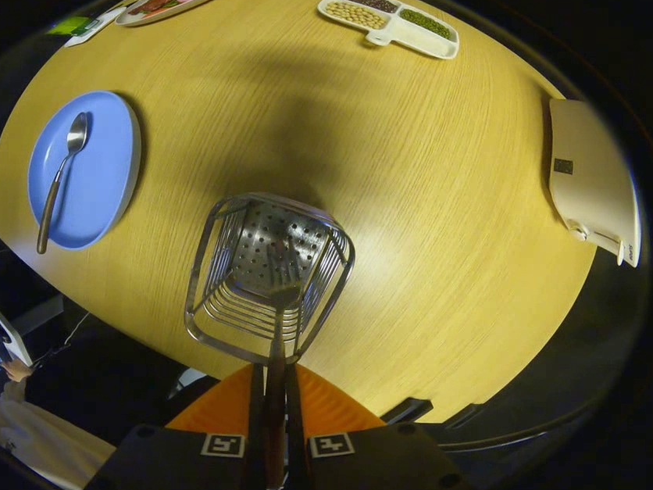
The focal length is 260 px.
the blue plate near 103,171 camera range (cm)	18
point 488,303 camera range (cm)	26
the round wooden table near 396,195 camera range (cm)	22
point 263,170 camera range (cm)	21
point 434,302 camera range (cm)	25
